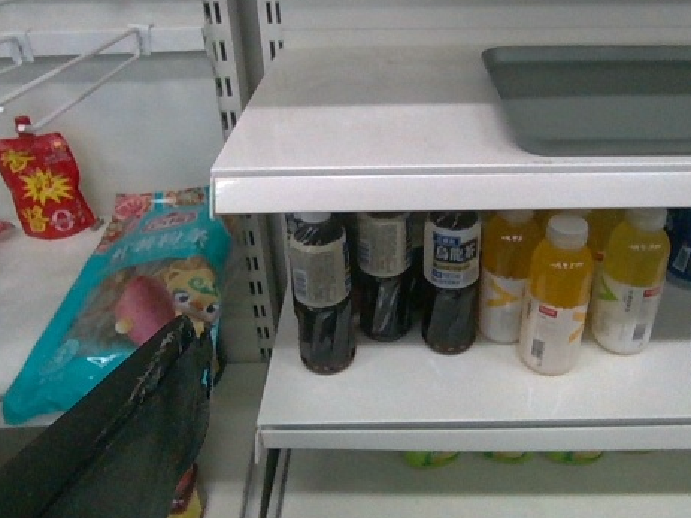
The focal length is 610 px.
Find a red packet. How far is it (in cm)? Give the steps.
Pixel: (42, 185)
Edge pixels: (16, 119), (68, 237)
Apparent size = sqrt((68 - 16)^2 + (237 - 119)^2) = 129 px
True size ≈ 17.2 cm
Distance from the camera = focal length * true size / apparent size = 610 * 17.2 / 129 = 81.3 cm
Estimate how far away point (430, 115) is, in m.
0.56
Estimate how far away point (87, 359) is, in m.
0.58
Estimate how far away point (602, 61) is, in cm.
67.7
